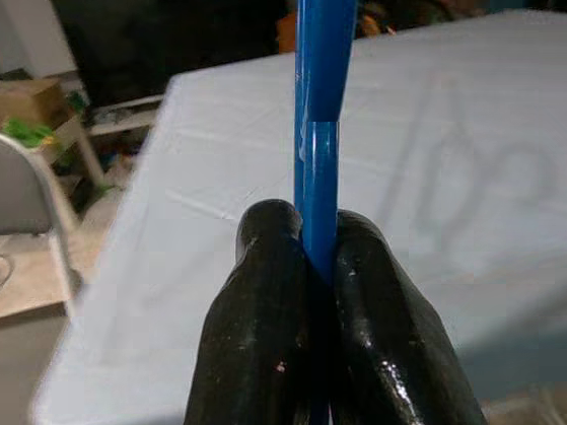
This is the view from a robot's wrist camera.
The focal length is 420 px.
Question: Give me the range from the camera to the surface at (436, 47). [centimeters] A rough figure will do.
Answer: 73 cm.

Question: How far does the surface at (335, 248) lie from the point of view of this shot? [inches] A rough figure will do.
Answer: Roughly 3 in.

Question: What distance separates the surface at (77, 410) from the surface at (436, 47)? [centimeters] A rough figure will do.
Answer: They're about 77 cm apart.

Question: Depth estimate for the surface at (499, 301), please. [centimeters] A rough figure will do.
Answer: Maybe 20 cm.

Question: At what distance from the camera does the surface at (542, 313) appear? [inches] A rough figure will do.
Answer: The depth is 8 in.

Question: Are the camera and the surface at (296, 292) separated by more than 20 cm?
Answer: no

